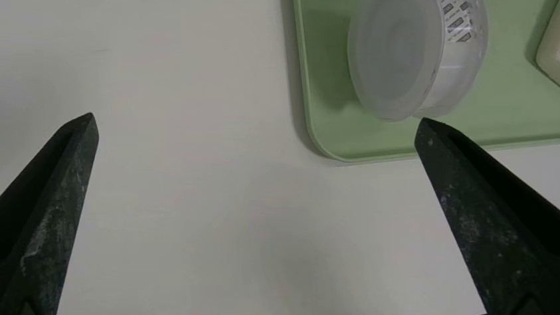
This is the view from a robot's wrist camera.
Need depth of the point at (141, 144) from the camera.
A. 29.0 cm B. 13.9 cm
A
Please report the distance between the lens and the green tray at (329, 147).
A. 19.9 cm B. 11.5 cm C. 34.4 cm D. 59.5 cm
C
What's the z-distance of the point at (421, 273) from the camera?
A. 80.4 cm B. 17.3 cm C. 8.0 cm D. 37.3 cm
D
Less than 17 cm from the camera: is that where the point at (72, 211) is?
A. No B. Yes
B
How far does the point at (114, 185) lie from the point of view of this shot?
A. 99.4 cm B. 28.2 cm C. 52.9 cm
B
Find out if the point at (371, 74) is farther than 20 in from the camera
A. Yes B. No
B
